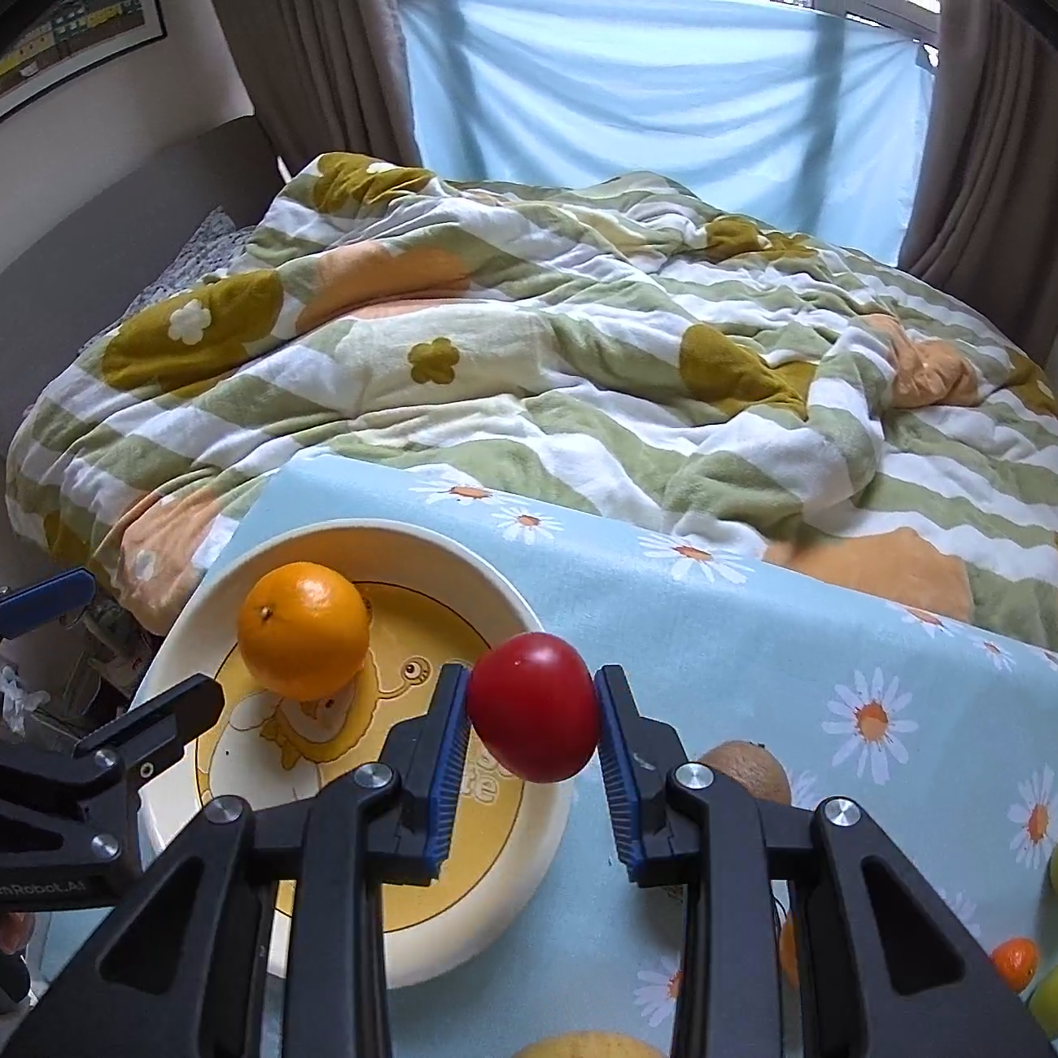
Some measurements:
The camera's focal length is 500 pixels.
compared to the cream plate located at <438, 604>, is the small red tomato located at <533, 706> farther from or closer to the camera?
closer
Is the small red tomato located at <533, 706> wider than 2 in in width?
No
